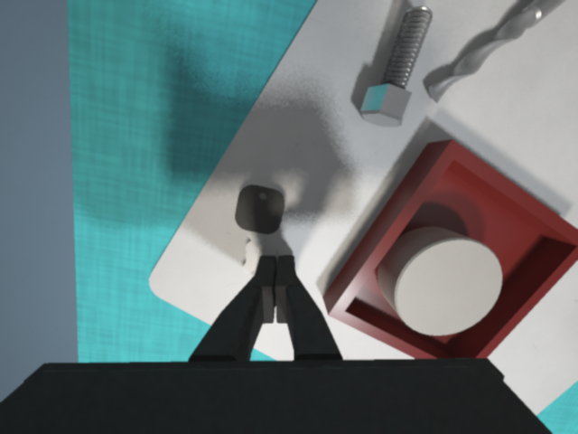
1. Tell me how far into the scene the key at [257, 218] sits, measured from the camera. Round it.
approximately 12 cm
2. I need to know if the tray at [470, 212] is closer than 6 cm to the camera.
no
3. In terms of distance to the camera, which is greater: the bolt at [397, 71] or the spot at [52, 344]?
the spot at [52, 344]
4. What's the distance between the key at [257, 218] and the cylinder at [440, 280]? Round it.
approximately 10 cm
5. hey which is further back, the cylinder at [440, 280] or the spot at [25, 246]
the spot at [25, 246]
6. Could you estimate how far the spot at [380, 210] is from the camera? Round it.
approximately 12 cm
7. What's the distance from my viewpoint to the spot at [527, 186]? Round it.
approximately 12 cm
